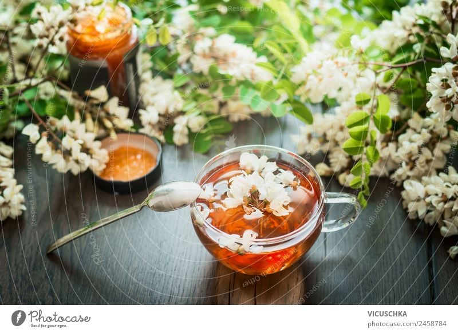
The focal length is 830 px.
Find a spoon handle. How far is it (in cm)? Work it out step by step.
Location: (93, 226)
Endpoints: (46, 249), (143, 203)
Size in pixels = sqrt((143 - 46)^2 + (249 - 203)^2) = 107 px
Real size ≈ 8.5 cm
Depth = focal length * real size / size in pixels = 830 * 8.5 / 107 = 65.9 cm
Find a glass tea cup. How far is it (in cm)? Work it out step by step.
Location: (280, 243)
Endpoints: (195, 230), (358, 202)
Size in pixels = sqrt((358 - 195)^2 + (230 - 202)^2) = 165 px
Real size ≈ 12.2 cm
Depth = focal length * real size / size in pixels = 830 * 12.2 / 165 = 61.4 cm
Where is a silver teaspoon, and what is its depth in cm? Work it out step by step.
Location: (153, 201)
Endpoints: (46, 249), (198, 185)
Size in pixels = sqrt((198 - 46)^2 + (249 - 185)^2) = 165 px
Real size ≈ 12.2 cm
Depth = focal length * real size / size in pixels = 830 * 12.2 / 165 = 61.4 cm
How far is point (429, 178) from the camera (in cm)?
67.9
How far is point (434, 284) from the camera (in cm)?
64.0
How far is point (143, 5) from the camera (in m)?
0.768
